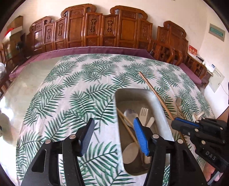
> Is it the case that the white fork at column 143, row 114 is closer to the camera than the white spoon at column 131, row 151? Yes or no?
No
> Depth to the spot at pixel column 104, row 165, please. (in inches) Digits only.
5.8
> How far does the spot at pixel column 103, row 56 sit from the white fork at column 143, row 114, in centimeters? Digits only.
43.1
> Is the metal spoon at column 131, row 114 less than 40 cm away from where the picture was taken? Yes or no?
Yes
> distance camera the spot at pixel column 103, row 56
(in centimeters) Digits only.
50.1
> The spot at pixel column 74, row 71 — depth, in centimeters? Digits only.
36.7
